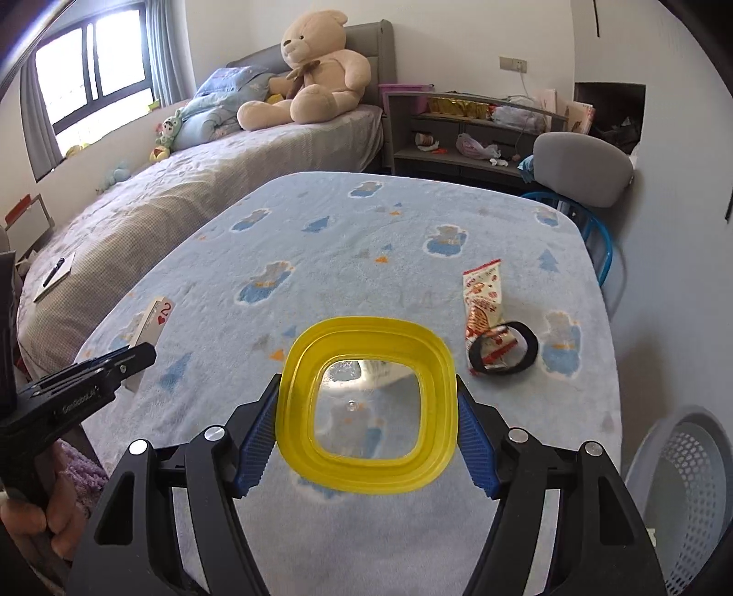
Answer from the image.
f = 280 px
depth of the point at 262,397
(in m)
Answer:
about 0.095 m
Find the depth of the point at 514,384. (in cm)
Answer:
about 21.3 cm
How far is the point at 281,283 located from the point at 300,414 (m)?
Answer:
about 0.250 m
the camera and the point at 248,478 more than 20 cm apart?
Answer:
no
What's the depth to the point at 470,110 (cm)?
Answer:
about 126.1 cm
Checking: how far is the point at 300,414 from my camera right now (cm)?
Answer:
about 10.5 cm
